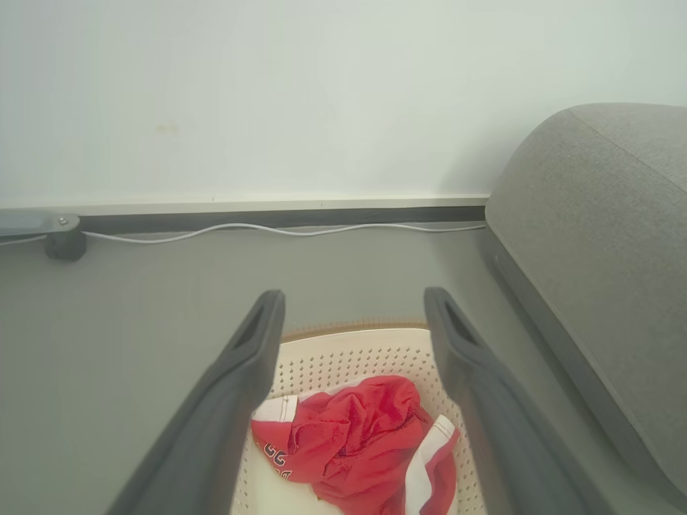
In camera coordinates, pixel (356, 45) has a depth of 53.8 centimeters.
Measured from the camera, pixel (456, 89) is 61.1 centimeters away.
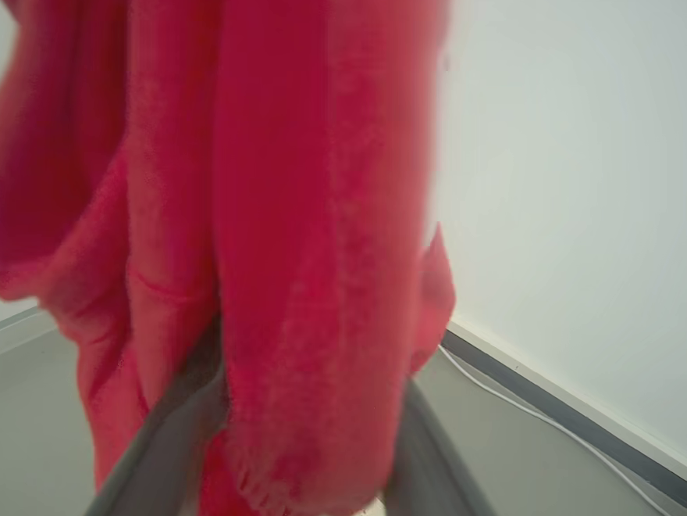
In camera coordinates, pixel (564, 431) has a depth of 65.3 centimeters.
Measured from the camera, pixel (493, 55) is 53.2 centimeters away.
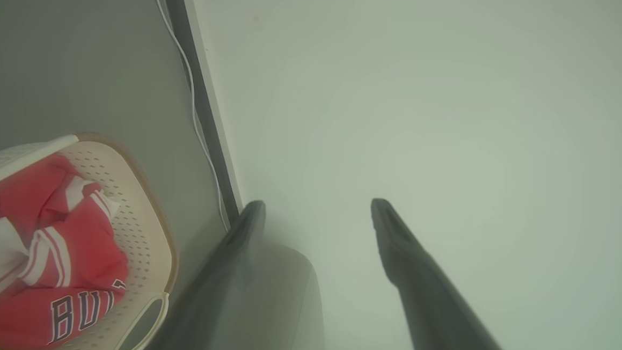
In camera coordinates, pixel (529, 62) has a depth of 49.7 centimeters.
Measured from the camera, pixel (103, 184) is 39.3 centimeters away.
